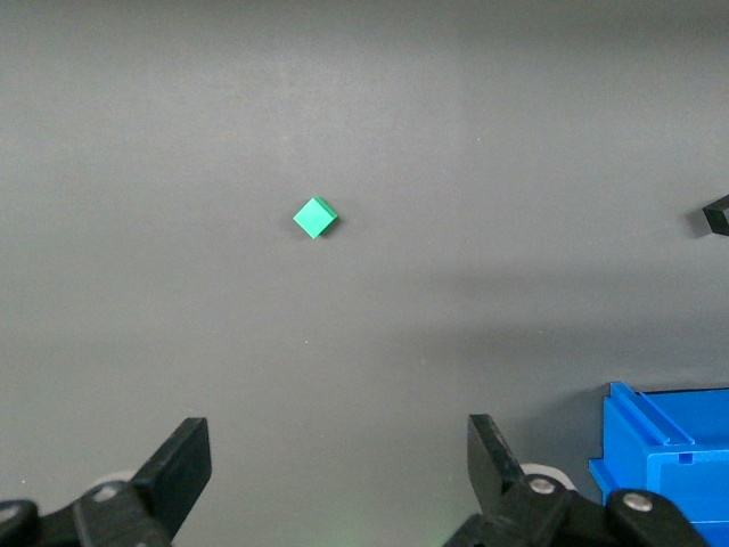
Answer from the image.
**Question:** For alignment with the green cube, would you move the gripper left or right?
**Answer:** left

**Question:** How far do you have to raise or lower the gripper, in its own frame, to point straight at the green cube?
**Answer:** 10.4 centimeters up

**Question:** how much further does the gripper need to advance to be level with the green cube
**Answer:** approximately 37.1 centimeters

